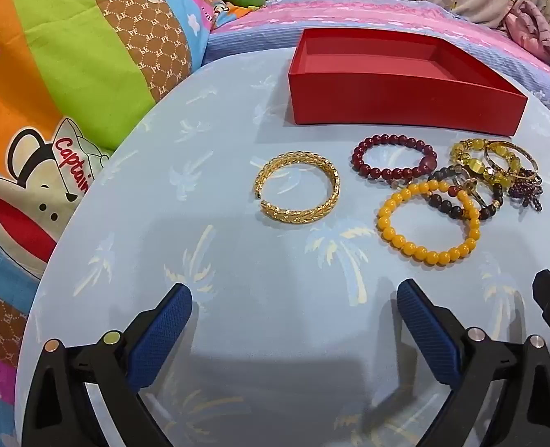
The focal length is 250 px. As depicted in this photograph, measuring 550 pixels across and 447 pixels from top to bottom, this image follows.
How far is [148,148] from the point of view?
0.772 ft

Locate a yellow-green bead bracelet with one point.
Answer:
(481, 160)

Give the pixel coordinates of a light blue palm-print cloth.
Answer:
(251, 271)

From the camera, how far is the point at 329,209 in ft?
0.50

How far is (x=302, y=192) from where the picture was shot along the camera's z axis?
16.6 centimetres

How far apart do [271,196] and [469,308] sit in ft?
0.46

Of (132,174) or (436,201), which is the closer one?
(436,201)

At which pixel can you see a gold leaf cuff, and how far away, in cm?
(298, 187), 17.0 cm

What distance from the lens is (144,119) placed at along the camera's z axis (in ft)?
0.94

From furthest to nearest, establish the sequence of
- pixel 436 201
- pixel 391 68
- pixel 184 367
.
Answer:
pixel 391 68, pixel 436 201, pixel 184 367

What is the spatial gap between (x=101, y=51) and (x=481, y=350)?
16.98 inches

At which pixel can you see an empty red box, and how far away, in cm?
(407, 100), 17.1 cm

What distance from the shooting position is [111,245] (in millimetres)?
163

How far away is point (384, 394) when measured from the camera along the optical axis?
8.7 cm

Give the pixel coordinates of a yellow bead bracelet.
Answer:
(428, 222)

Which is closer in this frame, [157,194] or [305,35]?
[157,194]

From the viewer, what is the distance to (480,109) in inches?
6.11

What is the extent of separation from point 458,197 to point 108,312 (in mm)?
237

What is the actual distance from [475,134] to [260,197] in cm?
21.2

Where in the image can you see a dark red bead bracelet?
[393, 158]

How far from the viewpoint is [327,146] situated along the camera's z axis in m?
0.19

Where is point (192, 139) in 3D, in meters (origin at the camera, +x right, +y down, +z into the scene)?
(-0.083, -0.082, 0.230)

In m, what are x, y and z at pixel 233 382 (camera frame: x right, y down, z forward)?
(-0.021, 0.075, 0.102)
